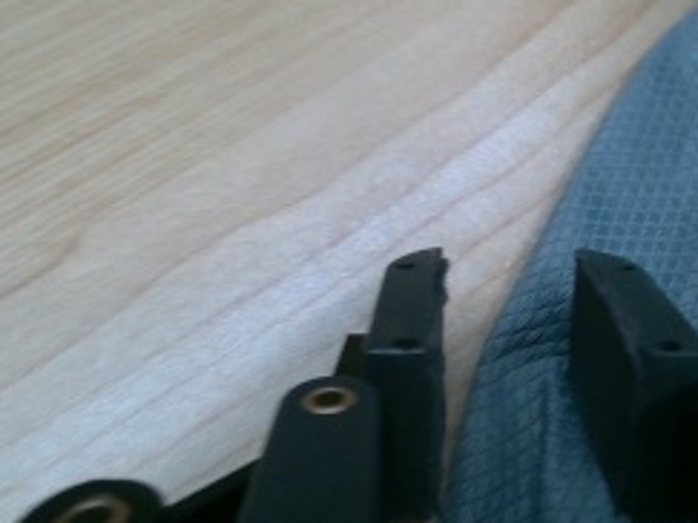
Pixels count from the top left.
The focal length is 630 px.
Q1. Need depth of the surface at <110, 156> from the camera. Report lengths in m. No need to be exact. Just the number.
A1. 0.13

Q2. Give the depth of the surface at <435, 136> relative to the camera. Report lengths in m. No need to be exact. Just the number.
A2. 0.13

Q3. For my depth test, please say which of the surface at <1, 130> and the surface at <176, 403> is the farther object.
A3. surface at <1, 130>

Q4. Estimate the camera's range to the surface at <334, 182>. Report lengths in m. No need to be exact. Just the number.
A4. 0.13

